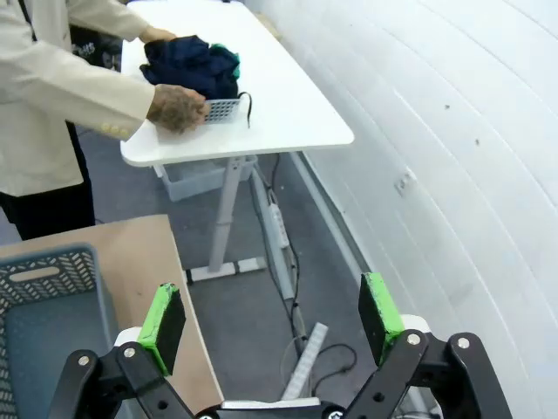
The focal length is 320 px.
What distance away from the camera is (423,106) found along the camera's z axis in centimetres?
111.3

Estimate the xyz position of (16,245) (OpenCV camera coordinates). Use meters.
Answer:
(-0.467, 0.050, 0.428)

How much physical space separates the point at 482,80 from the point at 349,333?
1223 mm

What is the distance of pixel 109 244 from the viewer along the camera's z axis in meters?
0.49

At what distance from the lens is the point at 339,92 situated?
1577mm

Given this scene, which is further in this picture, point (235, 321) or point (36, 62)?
point (235, 321)

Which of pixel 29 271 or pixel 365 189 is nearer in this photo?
pixel 29 271

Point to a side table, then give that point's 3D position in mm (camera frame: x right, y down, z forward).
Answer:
[288,105], at (24, -312, 853)

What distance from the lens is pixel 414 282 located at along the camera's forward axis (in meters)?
1.32

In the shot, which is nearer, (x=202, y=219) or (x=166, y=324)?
(x=166, y=324)

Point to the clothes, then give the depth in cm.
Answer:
[187, 61], 64.0 cm

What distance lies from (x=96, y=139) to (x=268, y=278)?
142.0 centimetres

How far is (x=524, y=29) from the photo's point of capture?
0.63 metres

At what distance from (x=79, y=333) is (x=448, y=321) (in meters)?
1.29

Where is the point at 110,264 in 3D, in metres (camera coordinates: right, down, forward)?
(-0.276, 0.077, 0.469)

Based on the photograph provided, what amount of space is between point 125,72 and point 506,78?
3.861 feet

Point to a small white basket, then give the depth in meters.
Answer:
[222,108], 0.720 meters

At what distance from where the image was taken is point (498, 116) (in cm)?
82.6

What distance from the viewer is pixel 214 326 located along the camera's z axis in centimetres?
131.6

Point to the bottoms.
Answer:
(228, 54)

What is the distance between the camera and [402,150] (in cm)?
126.9
